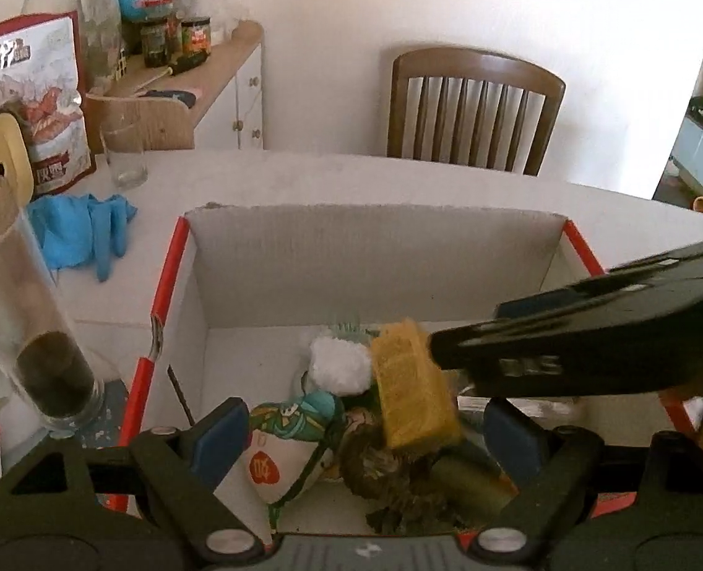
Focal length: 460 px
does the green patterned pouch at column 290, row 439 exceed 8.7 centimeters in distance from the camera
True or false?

true

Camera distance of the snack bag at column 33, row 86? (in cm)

That's 31.9 centimeters.

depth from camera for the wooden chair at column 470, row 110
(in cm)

About 97.7 centimeters.

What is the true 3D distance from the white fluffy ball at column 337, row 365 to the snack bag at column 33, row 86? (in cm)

They're about 36.5 centimeters apart.

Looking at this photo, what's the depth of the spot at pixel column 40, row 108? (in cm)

33.7 centimeters, roughly.

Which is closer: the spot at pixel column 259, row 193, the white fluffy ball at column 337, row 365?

The white fluffy ball at column 337, row 365 is closer to the camera.

